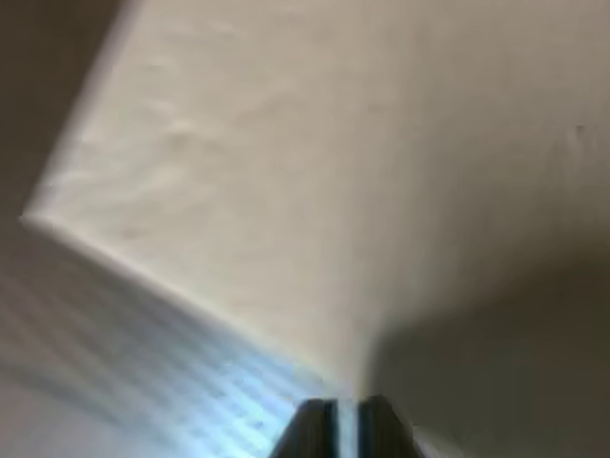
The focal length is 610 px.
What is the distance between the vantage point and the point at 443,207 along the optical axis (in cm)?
20.3

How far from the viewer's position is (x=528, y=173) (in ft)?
0.650

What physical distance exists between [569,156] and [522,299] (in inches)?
1.96

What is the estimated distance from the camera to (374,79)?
0.661 ft

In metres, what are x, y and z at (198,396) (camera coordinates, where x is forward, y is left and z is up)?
(0.227, 0.039, -0.062)

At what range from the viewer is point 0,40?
0.831 ft

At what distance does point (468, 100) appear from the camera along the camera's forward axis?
0.656 ft

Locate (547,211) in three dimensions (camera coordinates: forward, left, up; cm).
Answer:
(19.7, -8.1, 0.6)

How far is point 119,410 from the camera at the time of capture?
9.27 inches

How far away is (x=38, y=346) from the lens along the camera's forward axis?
24.5 centimetres

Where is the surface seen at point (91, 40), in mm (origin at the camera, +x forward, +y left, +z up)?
(243, 83, 74)

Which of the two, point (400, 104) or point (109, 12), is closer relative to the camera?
point (400, 104)

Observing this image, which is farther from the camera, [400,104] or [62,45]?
[62,45]

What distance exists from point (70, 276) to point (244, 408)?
0.085m

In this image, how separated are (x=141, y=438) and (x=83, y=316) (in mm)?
51

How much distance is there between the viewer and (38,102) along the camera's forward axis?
0.248m

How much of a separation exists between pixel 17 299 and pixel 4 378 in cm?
3.2

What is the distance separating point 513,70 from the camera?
0.197 m

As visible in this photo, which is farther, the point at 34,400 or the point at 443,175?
the point at 34,400

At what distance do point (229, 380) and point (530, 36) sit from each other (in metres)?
0.159

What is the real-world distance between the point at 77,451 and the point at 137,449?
0.025 metres
